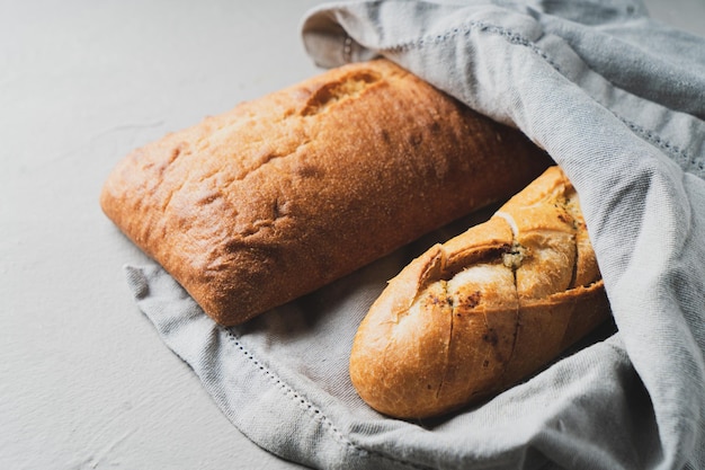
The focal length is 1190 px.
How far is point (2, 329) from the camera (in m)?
0.572
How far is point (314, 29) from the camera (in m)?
0.700
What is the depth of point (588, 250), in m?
0.540
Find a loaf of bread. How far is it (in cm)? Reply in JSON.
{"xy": [310, 185], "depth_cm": 57.5}
